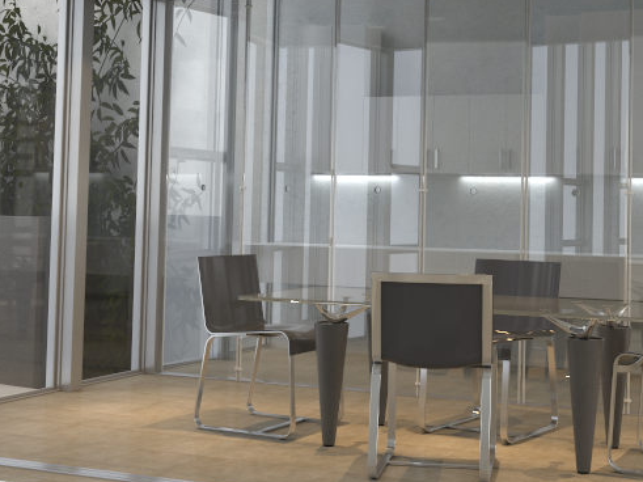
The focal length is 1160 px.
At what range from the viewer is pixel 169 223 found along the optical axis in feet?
27.6

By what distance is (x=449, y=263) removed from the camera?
24.3ft

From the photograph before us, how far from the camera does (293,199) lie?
26.0 feet

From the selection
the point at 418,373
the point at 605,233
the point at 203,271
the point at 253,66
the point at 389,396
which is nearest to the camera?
the point at 389,396

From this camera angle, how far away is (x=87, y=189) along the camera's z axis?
25.1 ft

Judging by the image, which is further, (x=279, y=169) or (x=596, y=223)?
(x=279, y=169)

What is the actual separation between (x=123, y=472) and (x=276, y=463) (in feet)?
2.31

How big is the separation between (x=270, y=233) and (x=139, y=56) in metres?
1.60

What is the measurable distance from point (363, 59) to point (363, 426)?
8.26 ft

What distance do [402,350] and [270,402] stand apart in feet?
7.26

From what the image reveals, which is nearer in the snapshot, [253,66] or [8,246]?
[8,246]

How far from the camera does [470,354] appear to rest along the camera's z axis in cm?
516

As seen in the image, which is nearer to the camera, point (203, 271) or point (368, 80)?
point (203, 271)

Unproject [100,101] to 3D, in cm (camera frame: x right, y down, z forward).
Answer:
(-149, -94, 792)

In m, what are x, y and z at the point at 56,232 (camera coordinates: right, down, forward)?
(-1.68, -0.06, 7.59)

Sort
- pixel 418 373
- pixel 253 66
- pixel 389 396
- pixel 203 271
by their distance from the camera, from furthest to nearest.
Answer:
pixel 253 66
pixel 418 373
pixel 203 271
pixel 389 396

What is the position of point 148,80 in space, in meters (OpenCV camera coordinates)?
(-1.24, -1.15, 8.39)

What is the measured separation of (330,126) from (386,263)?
1.01 metres

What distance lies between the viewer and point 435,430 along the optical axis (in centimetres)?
638

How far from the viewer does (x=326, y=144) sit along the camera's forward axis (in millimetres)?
7832

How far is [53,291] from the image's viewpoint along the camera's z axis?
24.9 feet

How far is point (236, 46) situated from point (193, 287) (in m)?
1.71

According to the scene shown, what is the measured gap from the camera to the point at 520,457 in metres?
5.72
